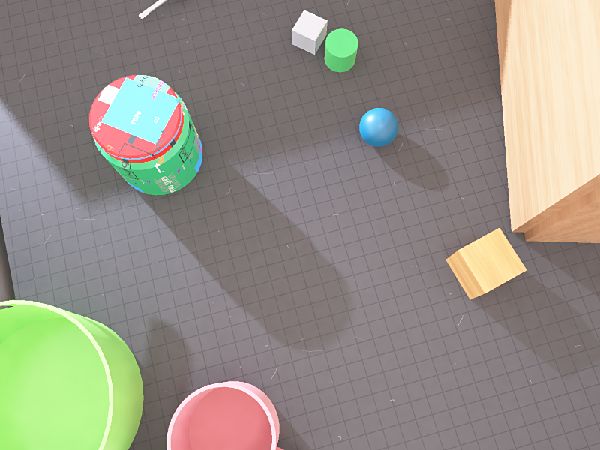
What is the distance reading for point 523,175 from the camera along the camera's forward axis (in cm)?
52.9

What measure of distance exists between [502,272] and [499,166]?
0.132 meters

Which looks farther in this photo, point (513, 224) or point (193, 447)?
point (513, 224)

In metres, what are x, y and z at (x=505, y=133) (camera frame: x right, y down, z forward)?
(0.218, -0.098, 0.582)

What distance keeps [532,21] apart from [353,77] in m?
0.185

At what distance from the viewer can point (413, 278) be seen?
0.547 meters

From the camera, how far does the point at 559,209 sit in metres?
0.478

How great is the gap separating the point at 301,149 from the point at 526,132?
224 millimetres

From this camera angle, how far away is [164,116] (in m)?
0.484

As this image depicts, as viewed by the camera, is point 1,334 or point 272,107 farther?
point 272,107

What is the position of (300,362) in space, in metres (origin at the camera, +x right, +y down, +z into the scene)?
(0.000, 0.132, 0.526)

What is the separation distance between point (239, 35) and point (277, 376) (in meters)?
0.375

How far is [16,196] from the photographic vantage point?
569 mm

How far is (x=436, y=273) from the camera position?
0.548 meters

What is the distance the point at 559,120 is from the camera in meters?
0.458

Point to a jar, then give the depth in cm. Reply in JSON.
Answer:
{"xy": [146, 134], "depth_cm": 48.0}

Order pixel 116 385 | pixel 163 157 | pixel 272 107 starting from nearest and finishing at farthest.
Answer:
pixel 116 385
pixel 163 157
pixel 272 107

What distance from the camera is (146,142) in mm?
478

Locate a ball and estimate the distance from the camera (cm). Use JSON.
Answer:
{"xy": [379, 127], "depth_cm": 54.8}
